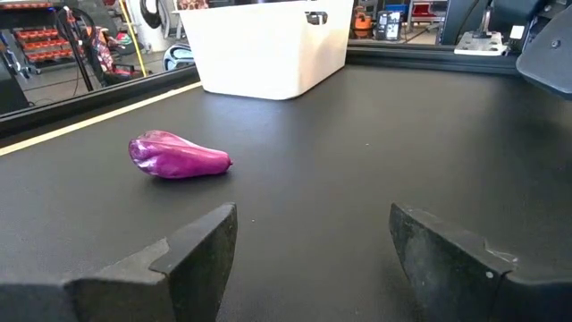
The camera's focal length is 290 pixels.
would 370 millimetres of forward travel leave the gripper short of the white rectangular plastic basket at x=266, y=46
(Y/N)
N
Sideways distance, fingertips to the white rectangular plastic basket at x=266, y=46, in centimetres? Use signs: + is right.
-3.4
